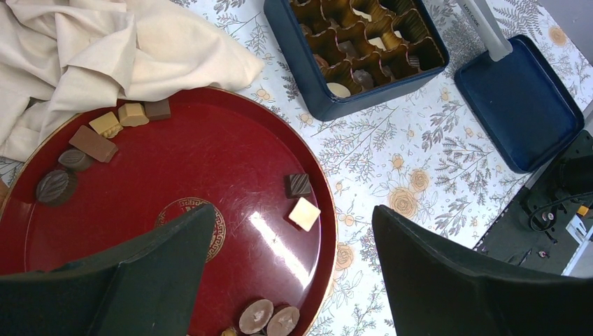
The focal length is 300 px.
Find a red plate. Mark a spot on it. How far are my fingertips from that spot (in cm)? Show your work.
Where the fingertips would meet: pixel (293, 209), depth ≈ 14.9 cm
Red plate: pixel (210, 150), depth ≈ 32.5 cm
Ahead = object depth − fingertip depth = 32.5 − 14.9 = 17.6 cm
Right of the fingertips ≈ -9.3 cm
Down from the fingertips ≈ -4.1 cm
Distance = √(ahead² + right² + down²) = √(17.6² + (-9.3)² + (-4.1)²) = 20.3 cm
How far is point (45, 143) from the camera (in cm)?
26.3
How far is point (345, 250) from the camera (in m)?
0.346
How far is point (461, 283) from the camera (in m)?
0.070
